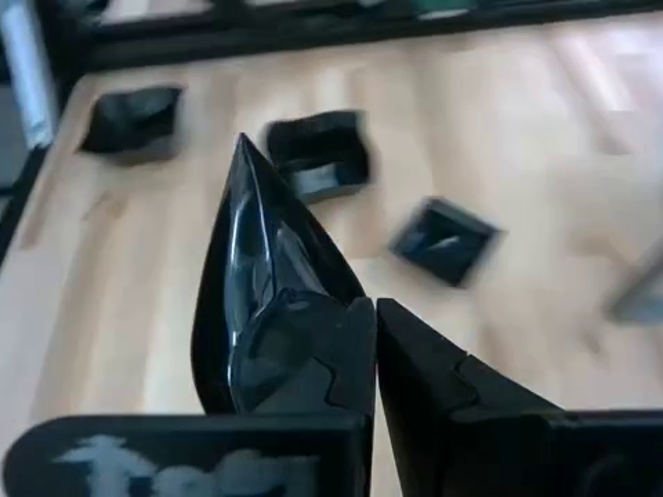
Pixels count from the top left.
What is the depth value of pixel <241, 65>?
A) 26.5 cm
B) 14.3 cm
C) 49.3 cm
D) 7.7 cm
C)
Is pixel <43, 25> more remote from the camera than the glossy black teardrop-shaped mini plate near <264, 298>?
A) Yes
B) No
A)
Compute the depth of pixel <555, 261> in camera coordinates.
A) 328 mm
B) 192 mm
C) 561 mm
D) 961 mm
A)
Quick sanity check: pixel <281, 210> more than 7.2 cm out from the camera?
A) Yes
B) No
A)
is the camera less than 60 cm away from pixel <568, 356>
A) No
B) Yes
B)
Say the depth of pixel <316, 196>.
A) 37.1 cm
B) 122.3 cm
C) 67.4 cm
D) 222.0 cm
A)
